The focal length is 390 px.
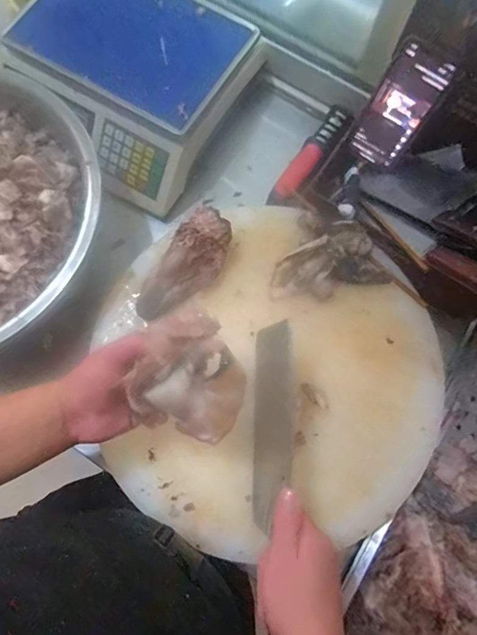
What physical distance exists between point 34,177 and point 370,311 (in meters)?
0.473

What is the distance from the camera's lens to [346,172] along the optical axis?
57.4cm

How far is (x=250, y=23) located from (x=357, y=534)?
72.4 centimetres

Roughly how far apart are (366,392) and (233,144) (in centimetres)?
45.6

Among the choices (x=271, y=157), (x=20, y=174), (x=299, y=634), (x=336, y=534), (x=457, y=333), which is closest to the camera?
(x=299, y=634)

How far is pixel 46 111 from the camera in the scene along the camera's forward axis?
564 millimetres

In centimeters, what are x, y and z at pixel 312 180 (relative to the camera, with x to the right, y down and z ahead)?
(10.9, -20.5, 58.3)

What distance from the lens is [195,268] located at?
1.704ft

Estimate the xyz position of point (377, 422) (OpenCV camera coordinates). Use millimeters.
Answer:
(174, 132, 491)

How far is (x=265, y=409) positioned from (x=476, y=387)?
1.155ft

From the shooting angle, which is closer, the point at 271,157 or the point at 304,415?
the point at 304,415

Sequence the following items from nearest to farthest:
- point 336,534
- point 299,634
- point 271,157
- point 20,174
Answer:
point 299,634 < point 336,534 < point 20,174 < point 271,157

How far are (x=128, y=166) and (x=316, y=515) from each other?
53.7cm

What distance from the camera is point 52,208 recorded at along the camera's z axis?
0.512 metres

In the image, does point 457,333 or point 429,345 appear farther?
point 457,333

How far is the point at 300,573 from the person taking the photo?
319 mm

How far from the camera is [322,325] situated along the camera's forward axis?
1.701 feet

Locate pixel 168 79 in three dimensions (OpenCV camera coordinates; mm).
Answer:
(-100, -340, 559)

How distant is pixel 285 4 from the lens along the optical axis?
0.691m

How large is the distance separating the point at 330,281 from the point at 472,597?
1.386ft

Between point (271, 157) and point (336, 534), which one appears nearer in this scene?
point (336, 534)

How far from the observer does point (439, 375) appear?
0.510 m

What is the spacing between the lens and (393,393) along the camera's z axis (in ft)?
1.644
